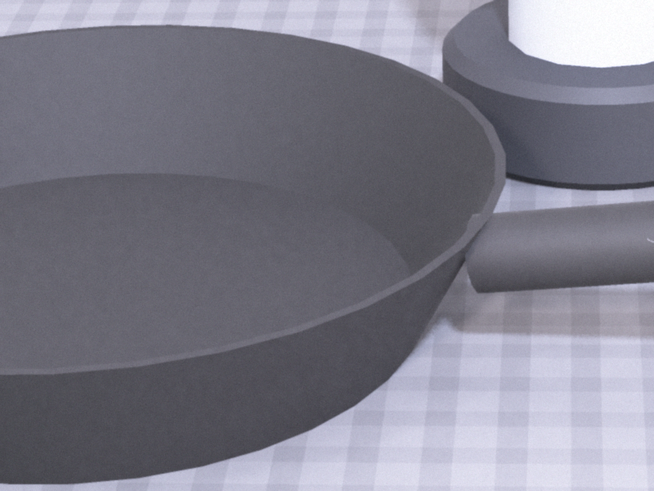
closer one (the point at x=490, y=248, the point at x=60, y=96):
The point at x=490, y=248
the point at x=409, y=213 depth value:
30 inches
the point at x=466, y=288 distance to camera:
29 inches
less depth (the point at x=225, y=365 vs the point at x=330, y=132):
The point at x=225, y=365
